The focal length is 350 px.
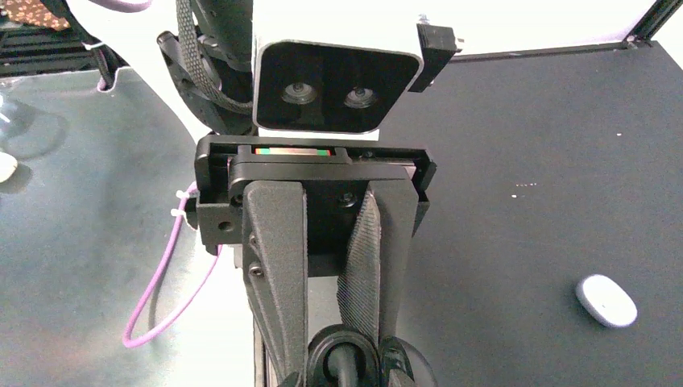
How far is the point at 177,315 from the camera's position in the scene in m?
0.400

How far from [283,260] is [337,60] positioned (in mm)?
66

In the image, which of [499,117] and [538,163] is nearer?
[538,163]

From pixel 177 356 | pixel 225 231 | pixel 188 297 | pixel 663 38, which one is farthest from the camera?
pixel 663 38

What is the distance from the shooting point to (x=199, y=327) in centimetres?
39.9

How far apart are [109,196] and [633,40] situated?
0.975 meters

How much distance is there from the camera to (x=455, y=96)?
1.915 feet

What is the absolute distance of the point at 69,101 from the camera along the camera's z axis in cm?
56.7

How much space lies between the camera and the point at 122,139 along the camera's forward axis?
53.1cm

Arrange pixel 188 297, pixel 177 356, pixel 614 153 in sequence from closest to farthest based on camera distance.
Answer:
pixel 177 356 → pixel 188 297 → pixel 614 153

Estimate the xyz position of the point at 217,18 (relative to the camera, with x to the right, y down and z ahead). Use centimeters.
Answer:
(-5.6, -8.2, 16.1)

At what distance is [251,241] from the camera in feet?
0.441

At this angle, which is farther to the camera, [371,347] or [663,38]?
[663,38]

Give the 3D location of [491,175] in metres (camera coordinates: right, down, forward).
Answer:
(0.225, -0.028, 0.507)

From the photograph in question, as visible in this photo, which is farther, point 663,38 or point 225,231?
point 663,38

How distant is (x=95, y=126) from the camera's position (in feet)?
1.777

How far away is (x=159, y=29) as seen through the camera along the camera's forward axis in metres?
0.245

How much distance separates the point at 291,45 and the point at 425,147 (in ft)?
1.563

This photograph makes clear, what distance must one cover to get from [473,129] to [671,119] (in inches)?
13.05

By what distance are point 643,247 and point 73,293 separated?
0.725 meters

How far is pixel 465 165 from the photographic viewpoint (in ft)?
1.691

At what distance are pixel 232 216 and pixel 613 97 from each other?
702mm

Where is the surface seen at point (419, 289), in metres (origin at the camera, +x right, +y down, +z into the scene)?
(0.100, 0.115, 0.427)
